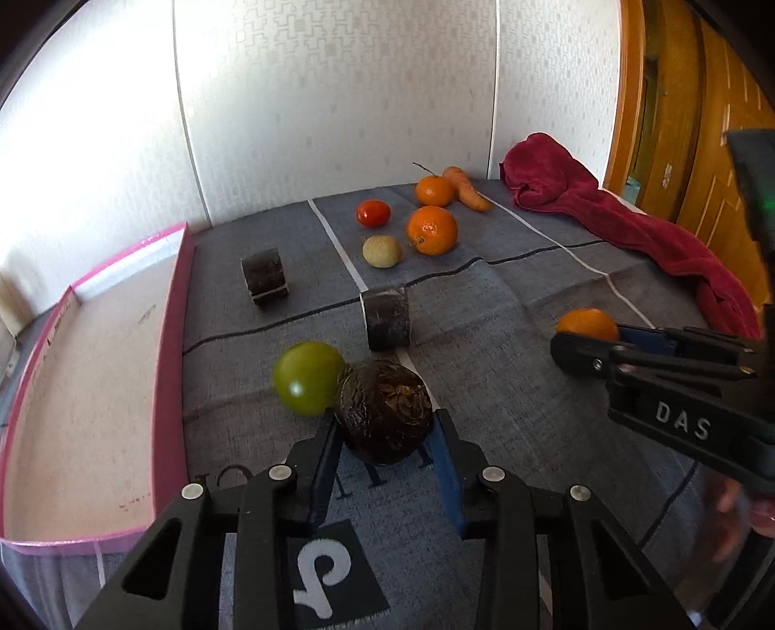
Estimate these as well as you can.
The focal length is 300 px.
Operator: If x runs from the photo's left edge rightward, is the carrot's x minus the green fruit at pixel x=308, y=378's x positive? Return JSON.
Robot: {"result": "yes"}
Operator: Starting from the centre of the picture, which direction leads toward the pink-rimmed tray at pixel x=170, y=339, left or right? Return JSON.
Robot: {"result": "left"}
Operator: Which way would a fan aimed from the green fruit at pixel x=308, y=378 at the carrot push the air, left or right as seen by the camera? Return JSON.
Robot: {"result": "right"}
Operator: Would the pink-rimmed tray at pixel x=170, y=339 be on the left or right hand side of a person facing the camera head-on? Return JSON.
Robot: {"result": "right"}
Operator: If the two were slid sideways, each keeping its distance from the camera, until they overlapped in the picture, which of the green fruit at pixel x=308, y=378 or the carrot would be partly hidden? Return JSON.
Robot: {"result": "the carrot"}
